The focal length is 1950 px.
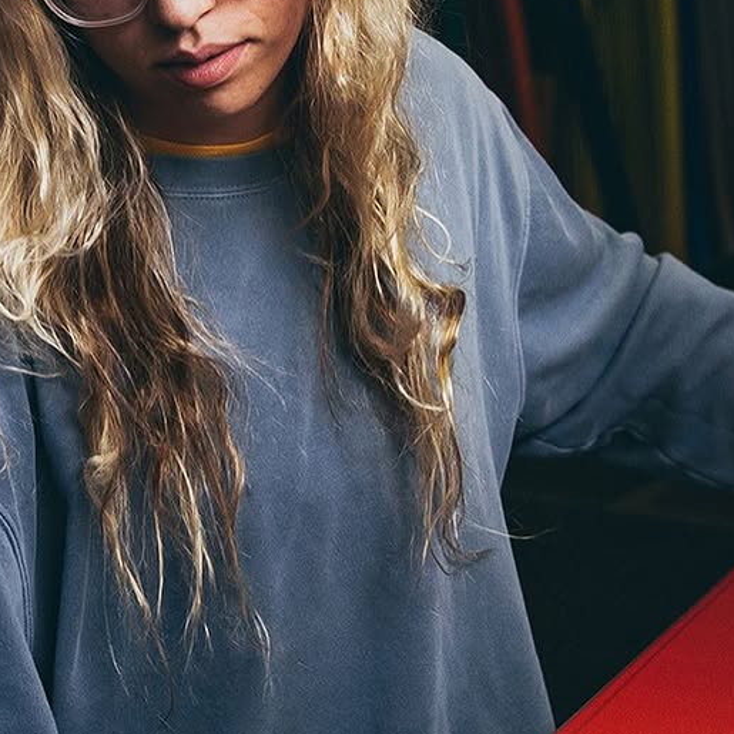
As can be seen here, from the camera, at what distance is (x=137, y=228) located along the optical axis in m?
1.39

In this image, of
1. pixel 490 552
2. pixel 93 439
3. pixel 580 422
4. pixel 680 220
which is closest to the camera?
pixel 93 439

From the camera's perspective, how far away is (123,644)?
1.43 meters

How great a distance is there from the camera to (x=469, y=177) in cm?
167

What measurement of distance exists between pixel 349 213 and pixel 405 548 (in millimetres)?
269

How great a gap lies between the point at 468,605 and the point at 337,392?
249 millimetres

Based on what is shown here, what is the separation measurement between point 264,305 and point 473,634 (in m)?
0.36

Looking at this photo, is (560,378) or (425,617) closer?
(425,617)

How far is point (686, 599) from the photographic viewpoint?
380 centimetres

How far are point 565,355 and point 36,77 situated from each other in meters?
0.67

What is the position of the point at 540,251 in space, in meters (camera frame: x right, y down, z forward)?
(0.16, -0.11, 1.80)

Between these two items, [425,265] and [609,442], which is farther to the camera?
[609,442]

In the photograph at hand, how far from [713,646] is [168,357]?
78cm

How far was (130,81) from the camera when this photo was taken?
1.41 meters

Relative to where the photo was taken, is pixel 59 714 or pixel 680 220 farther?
pixel 680 220

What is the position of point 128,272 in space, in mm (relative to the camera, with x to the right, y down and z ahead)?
(-167, -66, 1379)

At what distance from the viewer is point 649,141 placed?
252 inches

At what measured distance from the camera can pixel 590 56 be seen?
5796mm

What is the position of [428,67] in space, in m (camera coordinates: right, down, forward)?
(0.05, -0.25, 1.63)

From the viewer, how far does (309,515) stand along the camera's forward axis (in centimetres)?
149

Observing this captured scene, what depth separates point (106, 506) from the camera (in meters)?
1.36

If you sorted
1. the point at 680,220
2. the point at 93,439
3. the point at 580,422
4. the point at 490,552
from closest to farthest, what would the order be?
the point at 93,439, the point at 490,552, the point at 580,422, the point at 680,220

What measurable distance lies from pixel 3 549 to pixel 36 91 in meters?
0.32
